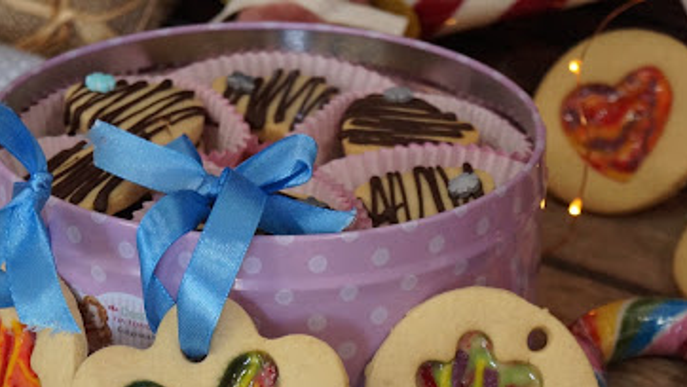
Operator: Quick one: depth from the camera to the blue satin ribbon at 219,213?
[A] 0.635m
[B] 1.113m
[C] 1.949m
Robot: [A] 0.635m
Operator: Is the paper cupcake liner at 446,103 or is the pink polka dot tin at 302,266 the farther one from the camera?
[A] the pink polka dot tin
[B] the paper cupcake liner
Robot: [B] the paper cupcake liner
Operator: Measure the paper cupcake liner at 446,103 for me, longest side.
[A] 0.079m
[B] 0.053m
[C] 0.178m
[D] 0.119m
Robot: [A] 0.079m
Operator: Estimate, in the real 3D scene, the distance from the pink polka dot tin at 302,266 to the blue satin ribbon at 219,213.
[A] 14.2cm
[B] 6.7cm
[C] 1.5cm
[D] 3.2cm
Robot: [D] 3.2cm
